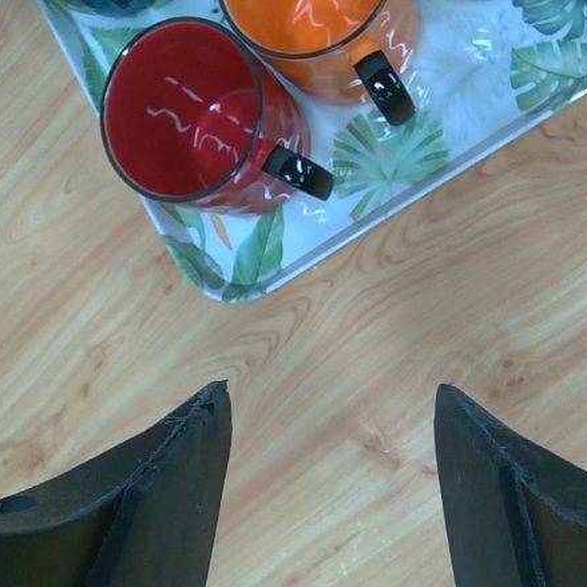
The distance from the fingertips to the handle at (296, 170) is 158 mm.
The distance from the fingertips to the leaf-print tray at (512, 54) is 255 mm.
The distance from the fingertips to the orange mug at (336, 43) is 173 mm.
